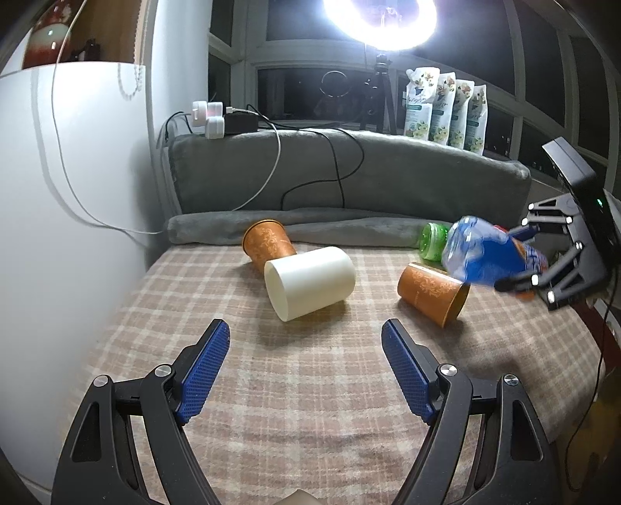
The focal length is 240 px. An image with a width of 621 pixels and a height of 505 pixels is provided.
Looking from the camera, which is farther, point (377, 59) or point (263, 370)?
point (377, 59)

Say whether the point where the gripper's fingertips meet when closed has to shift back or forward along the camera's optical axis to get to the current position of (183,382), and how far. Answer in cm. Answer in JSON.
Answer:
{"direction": "back", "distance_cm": 6.3}

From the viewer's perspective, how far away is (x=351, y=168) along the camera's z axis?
0.41 m

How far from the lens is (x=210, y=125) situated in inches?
13.79

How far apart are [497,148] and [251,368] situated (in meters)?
1.66

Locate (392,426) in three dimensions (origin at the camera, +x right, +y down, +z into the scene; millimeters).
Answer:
(78, 152, 168)

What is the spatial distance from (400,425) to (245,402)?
146mm

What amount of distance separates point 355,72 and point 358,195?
3.019 feet

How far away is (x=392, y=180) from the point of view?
1.357ft

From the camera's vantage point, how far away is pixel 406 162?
0.39m

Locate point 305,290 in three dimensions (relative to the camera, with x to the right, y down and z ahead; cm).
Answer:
(-0.2, 3.4, 25.6)

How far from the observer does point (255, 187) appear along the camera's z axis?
43.3 cm

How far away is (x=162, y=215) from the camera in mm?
471

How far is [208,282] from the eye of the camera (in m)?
0.34

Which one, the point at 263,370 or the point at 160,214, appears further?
the point at 160,214

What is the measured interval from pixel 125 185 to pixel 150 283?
7.54 inches

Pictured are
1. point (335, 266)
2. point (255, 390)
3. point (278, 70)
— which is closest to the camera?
point (255, 390)

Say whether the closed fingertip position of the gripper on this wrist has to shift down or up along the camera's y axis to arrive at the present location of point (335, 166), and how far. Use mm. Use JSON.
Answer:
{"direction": "up", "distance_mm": 200}

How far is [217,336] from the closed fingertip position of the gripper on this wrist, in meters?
0.05

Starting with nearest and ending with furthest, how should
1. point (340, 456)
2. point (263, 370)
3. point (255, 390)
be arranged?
point (340, 456) < point (255, 390) < point (263, 370)

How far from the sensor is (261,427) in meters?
0.17

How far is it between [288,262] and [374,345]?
137 mm

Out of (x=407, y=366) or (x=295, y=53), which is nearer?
(x=407, y=366)

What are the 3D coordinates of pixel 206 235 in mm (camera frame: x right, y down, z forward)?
(-187, -45, 417)

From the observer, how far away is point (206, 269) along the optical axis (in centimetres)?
36.5

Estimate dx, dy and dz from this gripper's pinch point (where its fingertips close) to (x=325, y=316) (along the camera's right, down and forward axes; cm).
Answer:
(2.4, 3.6, 16.3)

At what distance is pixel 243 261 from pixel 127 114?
14.47 inches
